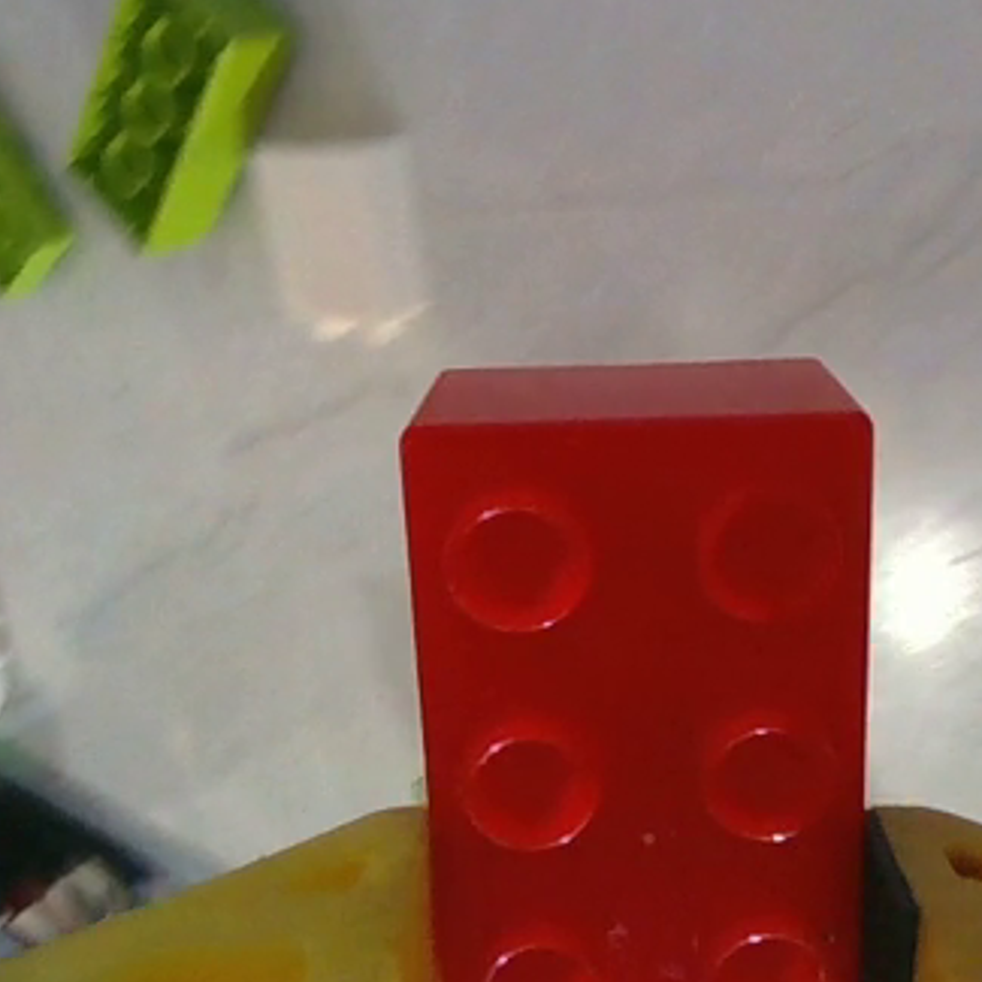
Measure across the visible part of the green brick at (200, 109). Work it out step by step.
Physical span ≈ 3.9 cm
Edge pixels: (97, 75), (258, 129)
Apparent span = √((258 − 97)² + (129 − 75)²) = 170 px
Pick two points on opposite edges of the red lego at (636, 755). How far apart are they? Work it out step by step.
Physical span ≈ 3.1 cm
Edge pixels: (427, 755), (862, 755)
Apparent span = 862 − 427 = 435 px
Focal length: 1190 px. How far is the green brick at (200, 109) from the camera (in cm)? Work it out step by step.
Distance = focal length × physical span / apparent span = 1190 × 3.9 / 170 = 27.3 cm
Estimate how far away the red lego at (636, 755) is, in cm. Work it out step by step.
Distance = focal length × physical span / apparent span = 1190 × 3.1 / 435 = 8.5 cm
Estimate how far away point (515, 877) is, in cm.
8.4
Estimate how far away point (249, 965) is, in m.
0.070
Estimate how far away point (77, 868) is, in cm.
45.7
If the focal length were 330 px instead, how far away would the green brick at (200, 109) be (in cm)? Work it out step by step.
Distance = focal length × physical span / apparent span = 330 × 3.9 / 170 = 7.6 cm
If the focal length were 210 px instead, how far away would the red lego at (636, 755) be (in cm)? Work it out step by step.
Distance = focal length × physical span / apparent span = 210 × 3.1 / 435 = 1.5 cm
